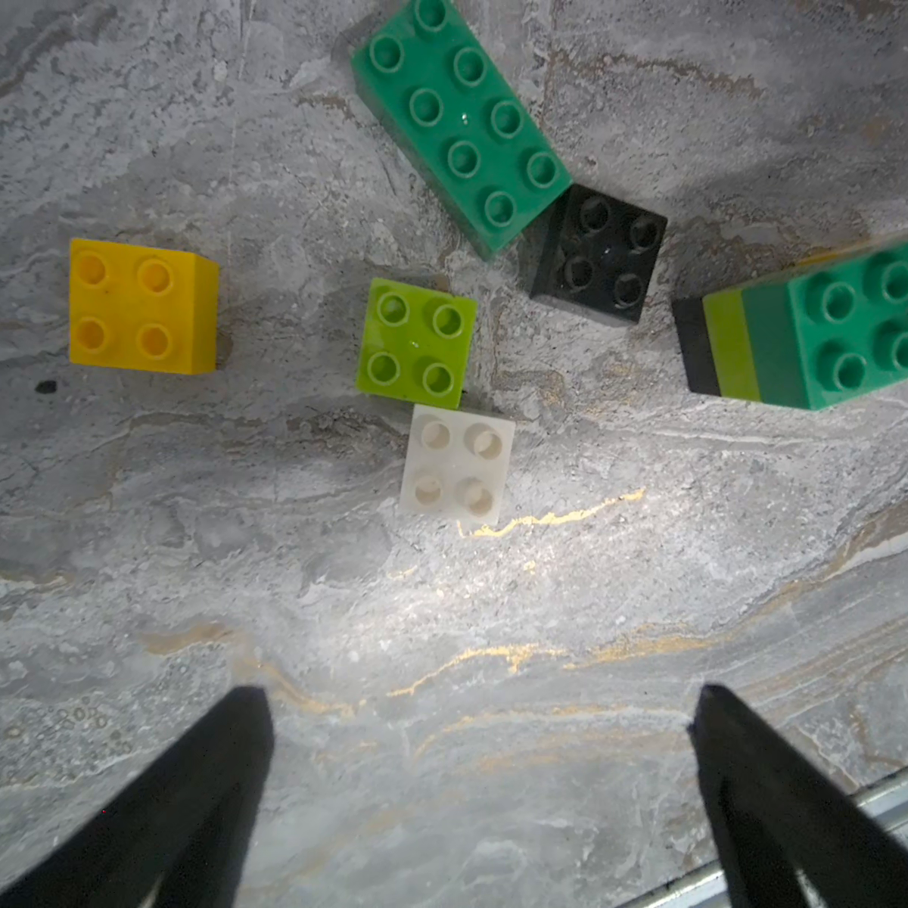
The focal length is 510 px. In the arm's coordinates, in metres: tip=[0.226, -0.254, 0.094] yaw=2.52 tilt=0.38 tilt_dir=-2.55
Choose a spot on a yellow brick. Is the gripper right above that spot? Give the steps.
Yellow brick: pixel (142, 294)
Going straight down, the gripper lands at: (449, 557)
Offset right in the picture ~ -0.085 m
Offset up in the picture ~ 0.082 m
Picture right, in the arm's axes = (cos(yaw), sin(yaw)) = (cos(2.52), sin(2.52)) = (-0.813, 0.582)
Picture up, in the arm's axes = (-sin(yaw), cos(yaw)) = (-0.582, -0.813)
Move = offset right * picture right + offset up * picture up = -0.085 * (-0.813, 0.582) + 0.082 * (-0.582, -0.813) = (0.021, -0.116) m
Target = tip + move = (0.226, -0.254) + (0.021, -0.116) = (0.247, -0.370) m
Distance to move = sqrt(0.021**2 + (-0.116)**2) = 0.118 m
Lined up (within 0.02 m)? 0.118 >= 0.02, so no
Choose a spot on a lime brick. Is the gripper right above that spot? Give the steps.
Lime brick: pixel (420, 323)
Going straight down, the gripper lands at: (449, 557)
Offset right in the picture ~ -0.009 m
Offset up in the picture ~ 0.075 m
Picture right, in the arm's axes = (cos(yaw), sin(yaw)) = (cos(2.52), sin(2.52)) = (-0.813, 0.582)
Picture up, in the arm's axes = (-sin(yaw), cos(yaw)) = (-0.582, -0.813)
Move = offset right * picture right + offset up * picture up = -0.009 * (-0.813, 0.582) + 0.075 * (-0.582, -0.813) = (-0.036, -0.066) m
Target = tip + move = (0.226, -0.254) + (-0.036, -0.066) = (0.190, -0.320) m
Distance to move = sqrt((-0.036)**2 + (-0.066)**2) = 0.075 m
Lined up (within 0.02 m)? 0.075 >= 0.02, so no
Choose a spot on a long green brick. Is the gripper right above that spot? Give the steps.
Long green brick: pixel (435, 89)
Going straight down, the gripper lands at: (449, 557)
Offset right in the picture ~ -0.004 m
Offset up in the picture ~ 0.135 m
Picture right, in the arm's axes = (cos(yaw), sin(yaw)) = (cos(2.52), sin(2.52)) = (-0.813, 0.582)
Picture up, in the arm's axes = (-sin(yaw), cos(yaw)) = (-0.582, -0.813)
Move = offset right * picture right + offset up * picture up = -0.004 * (-0.813, 0.582) + 0.135 * (-0.582, -0.813) = (-0.075, -0.112) m
Target = tip + move = (0.226, -0.254) + (-0.075, -0.112) = (0.151, -0.366) m
Distance to move = sqrt((-0.075)**2 + (-0.112)**2) = 0.135 m
Lined up (within 0.02 m)? 0.135 >= 0.02, so no
